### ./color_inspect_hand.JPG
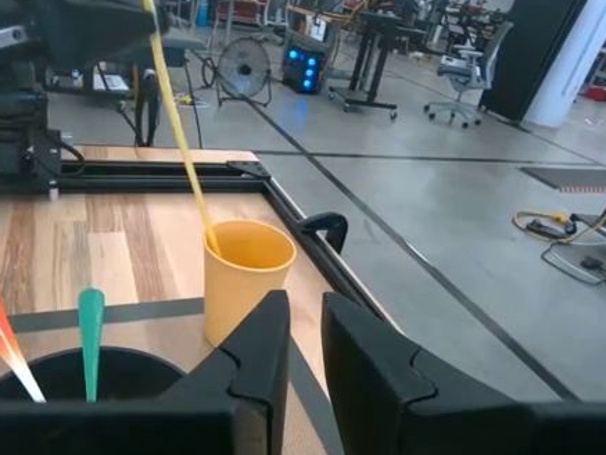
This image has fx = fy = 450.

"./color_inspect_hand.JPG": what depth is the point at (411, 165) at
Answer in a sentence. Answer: Seen from the camera, the point at (411, 165) lies at a depth of 3.72 m.
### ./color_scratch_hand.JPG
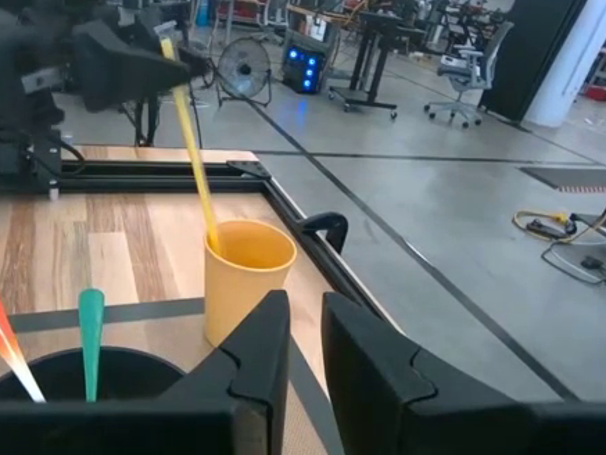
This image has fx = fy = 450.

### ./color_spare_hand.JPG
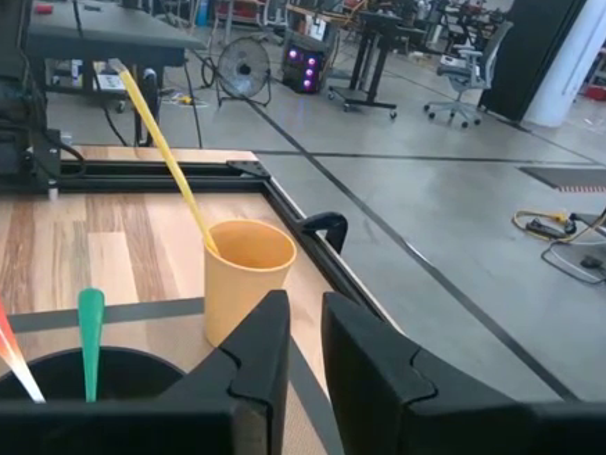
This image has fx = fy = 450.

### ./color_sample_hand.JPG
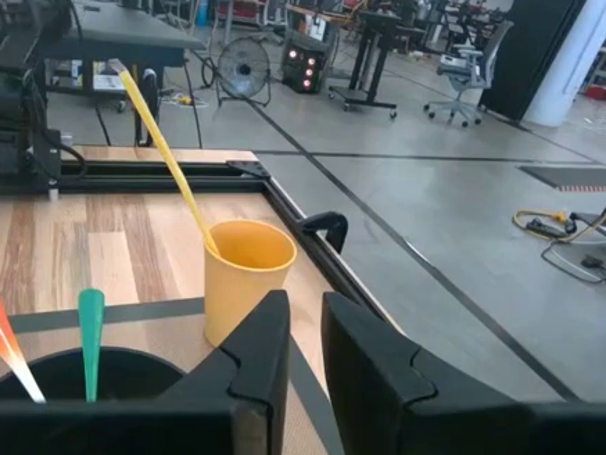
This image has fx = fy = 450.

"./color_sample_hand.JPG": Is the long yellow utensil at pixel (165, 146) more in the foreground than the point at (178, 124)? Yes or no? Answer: Yes.
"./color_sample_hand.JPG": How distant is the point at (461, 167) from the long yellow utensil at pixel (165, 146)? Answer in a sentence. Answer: The straight-line distance between the long yellow utensil at pixel (165, 146) and the point at (461, 167) is 3.93 m.
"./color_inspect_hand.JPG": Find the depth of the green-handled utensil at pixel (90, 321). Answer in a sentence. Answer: The depth of the green-handled utensil at pixel (90, 321) is 0.29 m.
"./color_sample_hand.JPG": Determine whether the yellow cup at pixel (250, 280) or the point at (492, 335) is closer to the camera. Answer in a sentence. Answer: Of the yellow cup at pixel (250, 280) and the point at (492, 335), the shallower in depth is the yellow cup at pixel (250, 280).
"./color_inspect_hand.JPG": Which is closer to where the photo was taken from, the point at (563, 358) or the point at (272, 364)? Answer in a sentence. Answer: For the point at (563, 358) versus the point at (272, 364), closer to the camera is the point at (272, 364).
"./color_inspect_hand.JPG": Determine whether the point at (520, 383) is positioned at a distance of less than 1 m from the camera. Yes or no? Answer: No.
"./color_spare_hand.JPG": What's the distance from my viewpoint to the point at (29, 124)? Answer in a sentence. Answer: The point at (29, 124) has a depth from the camera of 0.54 m.
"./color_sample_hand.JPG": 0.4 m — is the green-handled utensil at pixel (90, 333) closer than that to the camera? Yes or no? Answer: Yes.
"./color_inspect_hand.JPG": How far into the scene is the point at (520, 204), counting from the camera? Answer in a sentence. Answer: The depth of the point at (520, 204) is 3.49 m.
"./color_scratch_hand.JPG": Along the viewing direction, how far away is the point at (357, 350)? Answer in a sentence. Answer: The point at (357, 350) sits 0.08 m from the camera.
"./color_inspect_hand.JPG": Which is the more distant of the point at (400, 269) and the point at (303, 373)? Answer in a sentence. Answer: Ranking the point at (400, 269) and the point at (303, 373) by depth, the farther comes out as the point at (400, 269).
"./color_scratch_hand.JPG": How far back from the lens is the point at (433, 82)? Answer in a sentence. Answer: The distance from the camera to the point at (433, 82) is 6.17 m.
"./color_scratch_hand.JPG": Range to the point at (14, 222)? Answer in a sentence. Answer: The range from the camera to the point at (14, 222) is 0.50 m.
